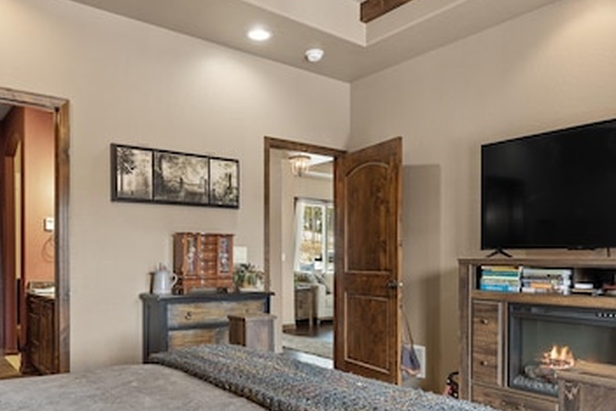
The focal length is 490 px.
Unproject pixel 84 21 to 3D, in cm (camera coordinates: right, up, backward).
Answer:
(-155, 125, -345)

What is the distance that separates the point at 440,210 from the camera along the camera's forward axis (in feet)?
13.9

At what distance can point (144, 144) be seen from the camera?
3.63 metres

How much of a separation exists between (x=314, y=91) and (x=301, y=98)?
18 cm

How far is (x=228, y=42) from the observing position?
411cm

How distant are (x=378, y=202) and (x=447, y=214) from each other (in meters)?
0.55

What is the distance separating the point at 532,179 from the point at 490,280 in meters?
0.73

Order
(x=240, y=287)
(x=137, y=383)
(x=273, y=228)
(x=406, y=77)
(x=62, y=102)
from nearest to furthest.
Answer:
(x=137, y=383) < (x=62, y=102) < (x=240, y=287) < (x=406, y=77) < (x=273, y=228)

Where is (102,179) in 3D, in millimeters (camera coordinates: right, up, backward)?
(-1456, 177, -3398)

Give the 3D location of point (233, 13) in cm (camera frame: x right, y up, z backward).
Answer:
(-54, 131, -360)

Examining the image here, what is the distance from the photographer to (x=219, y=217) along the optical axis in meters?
4.01

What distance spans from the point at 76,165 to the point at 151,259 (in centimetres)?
84

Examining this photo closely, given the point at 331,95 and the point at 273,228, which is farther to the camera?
the point at 273,228

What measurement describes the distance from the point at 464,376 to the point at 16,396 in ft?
9.32

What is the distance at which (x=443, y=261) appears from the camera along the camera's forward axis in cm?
417

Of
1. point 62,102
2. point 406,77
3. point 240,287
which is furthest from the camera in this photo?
point 406,77

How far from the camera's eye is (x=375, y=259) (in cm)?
424

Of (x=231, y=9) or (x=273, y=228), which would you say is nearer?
(x=231, y=9)

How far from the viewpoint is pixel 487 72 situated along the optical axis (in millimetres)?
4074

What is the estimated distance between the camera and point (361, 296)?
14.3 feet

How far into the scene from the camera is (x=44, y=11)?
3.27m

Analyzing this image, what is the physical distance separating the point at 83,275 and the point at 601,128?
134 inches

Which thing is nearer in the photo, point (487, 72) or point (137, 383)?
point (137, 383)
